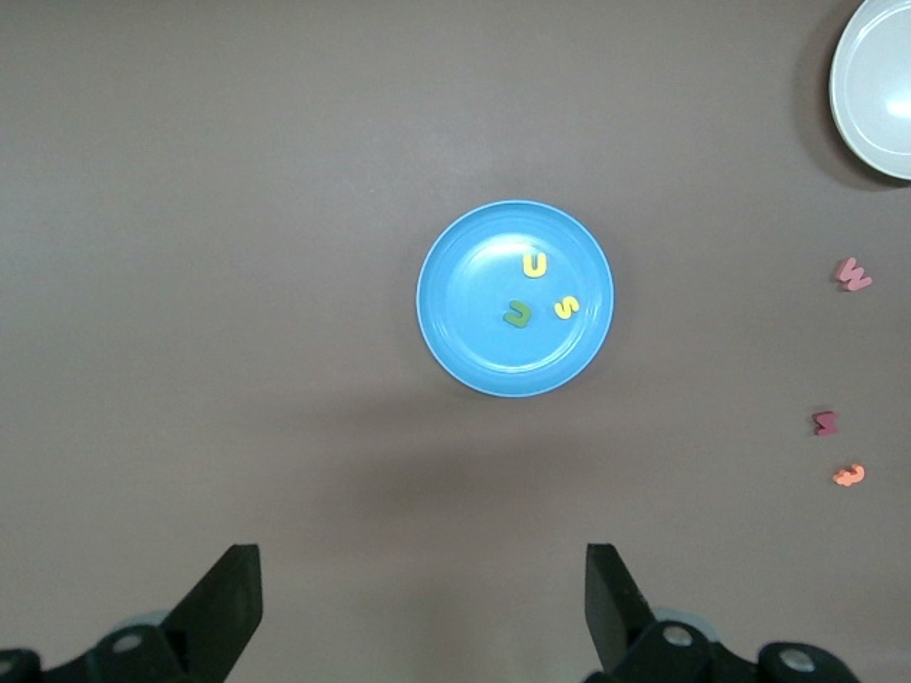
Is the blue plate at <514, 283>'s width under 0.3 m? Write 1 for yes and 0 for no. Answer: 1
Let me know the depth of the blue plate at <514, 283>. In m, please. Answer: About 0.568 m.
